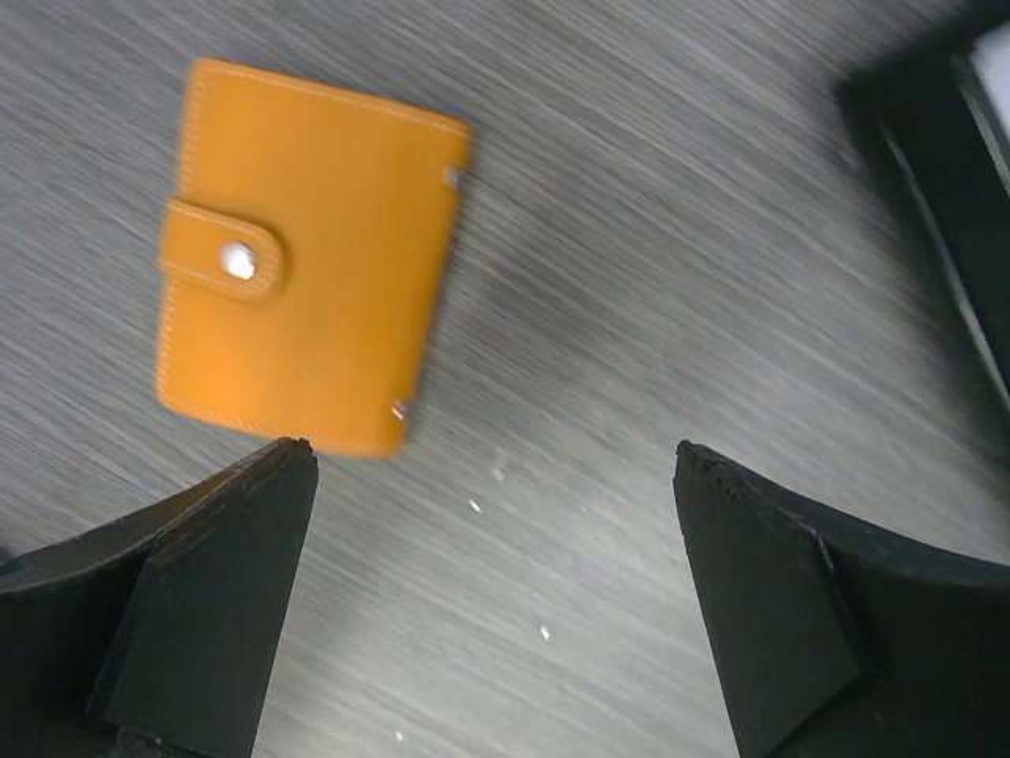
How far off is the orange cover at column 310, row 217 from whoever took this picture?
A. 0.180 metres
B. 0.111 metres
A. 0.180 metres
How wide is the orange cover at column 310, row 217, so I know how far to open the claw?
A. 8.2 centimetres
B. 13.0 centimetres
A. 8.2 centimetres
